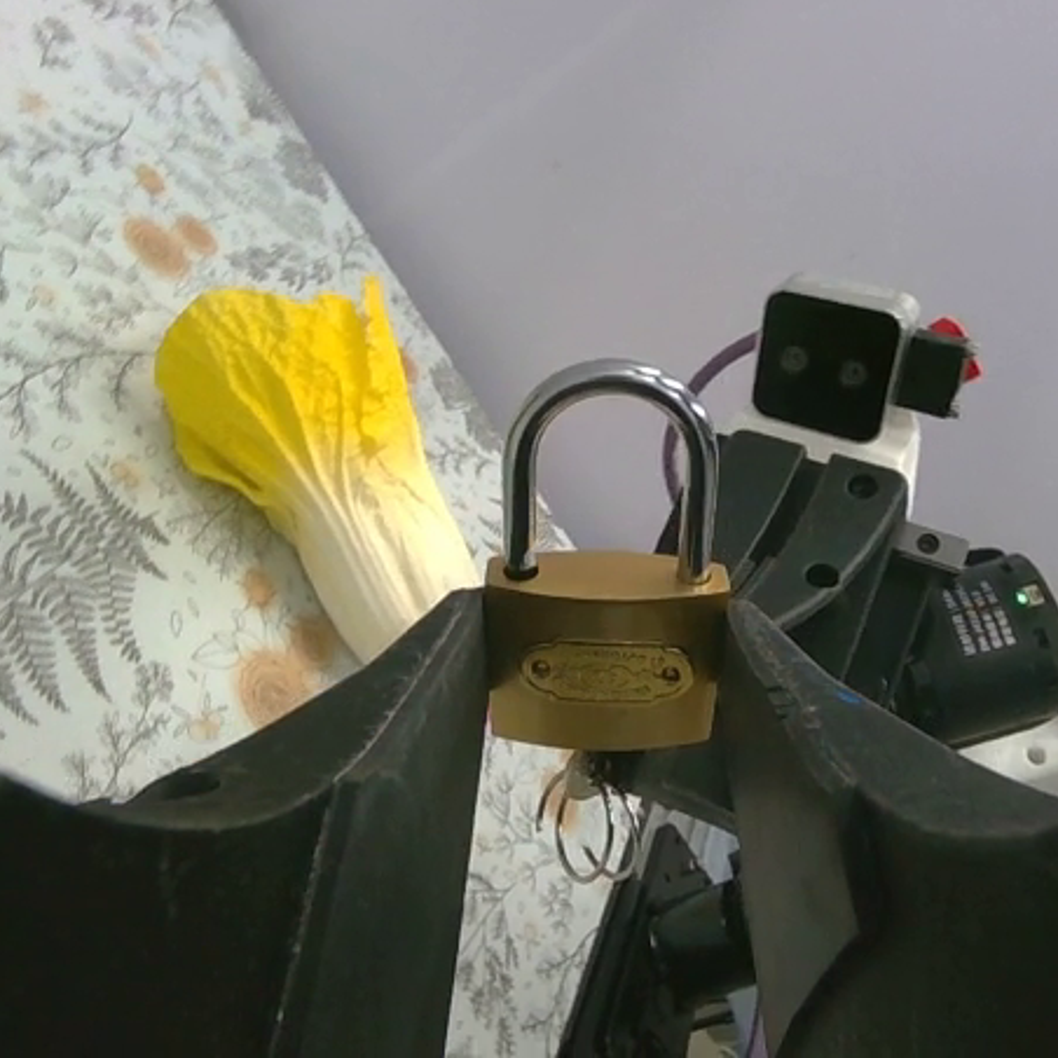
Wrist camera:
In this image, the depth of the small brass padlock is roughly 13 centimeters.
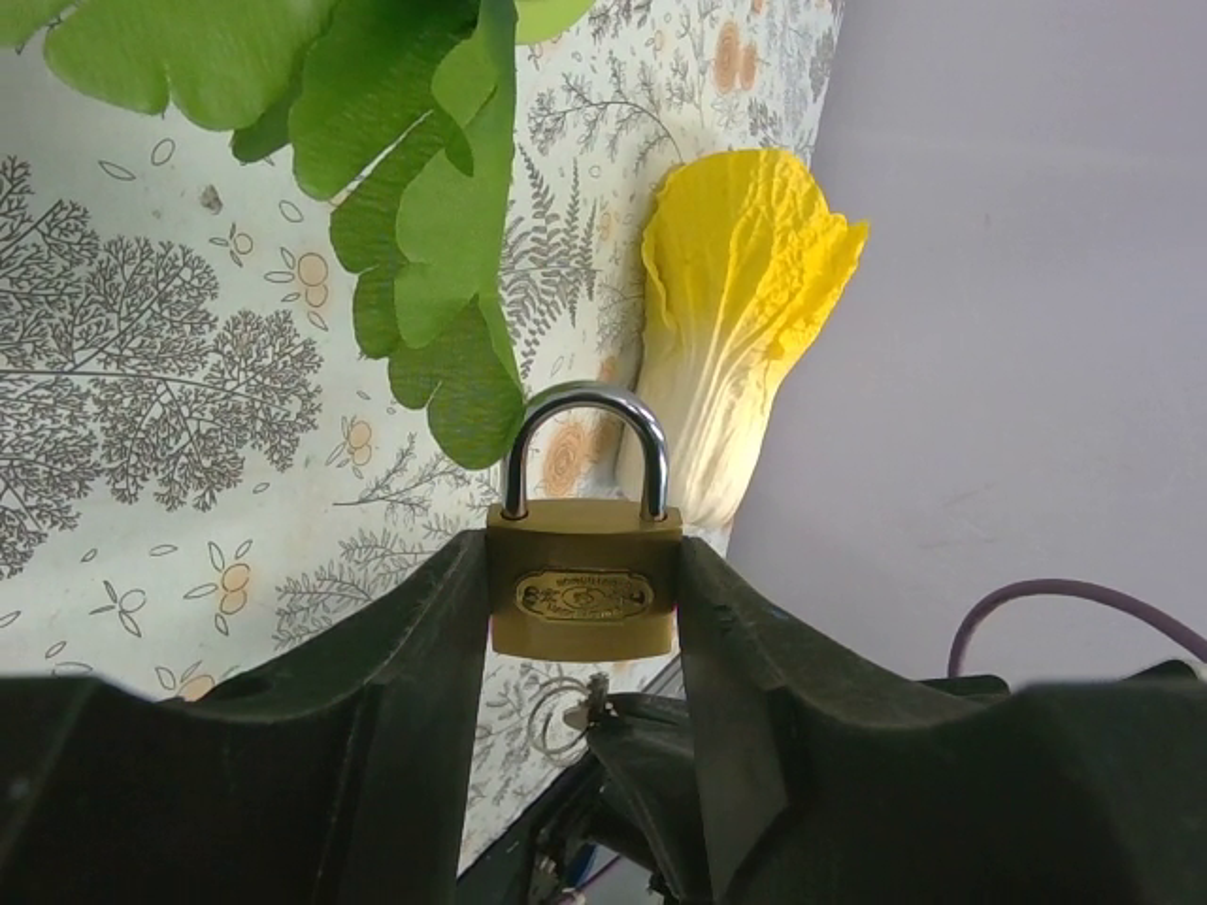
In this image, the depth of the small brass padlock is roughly 14 centimeters.
